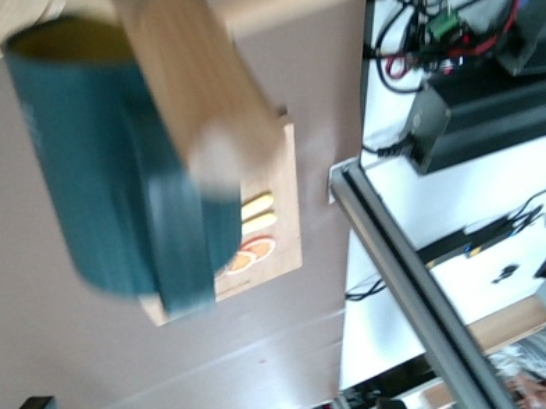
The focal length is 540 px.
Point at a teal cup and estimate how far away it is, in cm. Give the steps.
Location: (142, 233)
Edge pixels: (85, 20), (183, 313)
Size in pixels = √((183 − 85)² + (313 − 20)²) = 309 px
Actual size ≈ 8.4 cm
Distance = focal length × actual size / size in pixels = 540 × 8.4 / 309 = 14.7 cm
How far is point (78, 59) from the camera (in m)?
0.136
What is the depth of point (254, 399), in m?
1.418
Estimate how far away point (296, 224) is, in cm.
73.5
